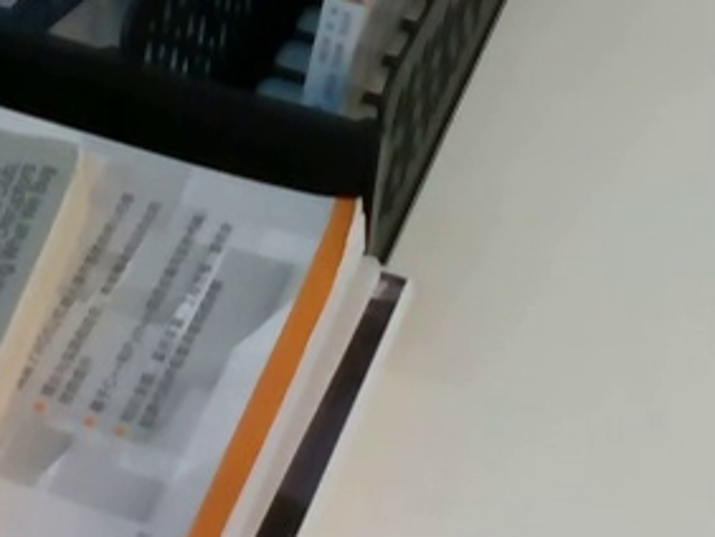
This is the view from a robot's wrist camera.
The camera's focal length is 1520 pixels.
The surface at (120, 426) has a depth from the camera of 383 mm.
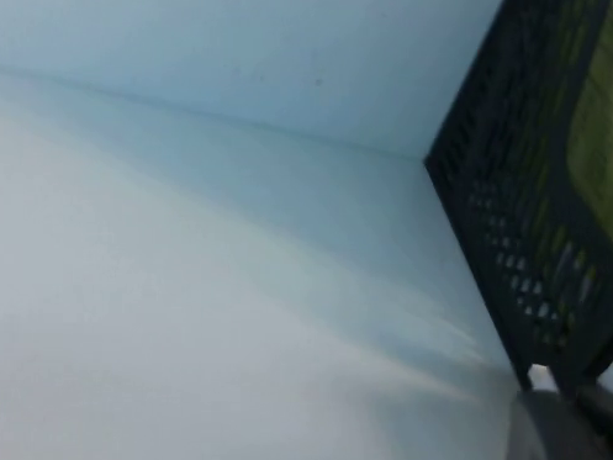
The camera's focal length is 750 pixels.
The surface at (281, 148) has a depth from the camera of 604 mm.
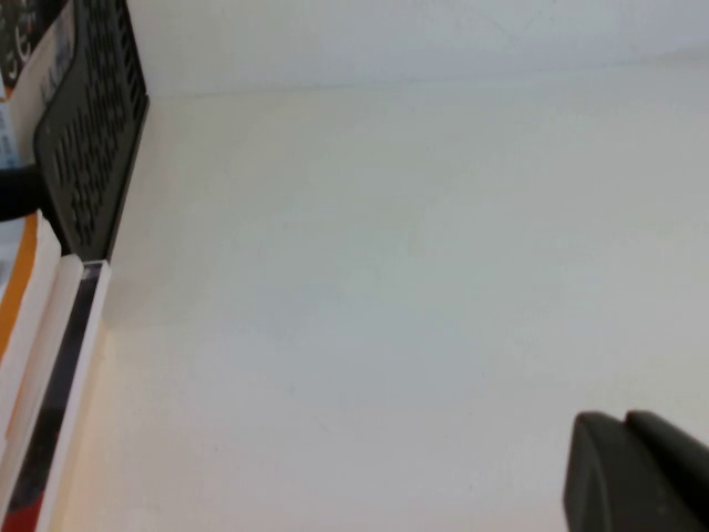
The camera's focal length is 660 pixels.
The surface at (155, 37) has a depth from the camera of 514 mm.
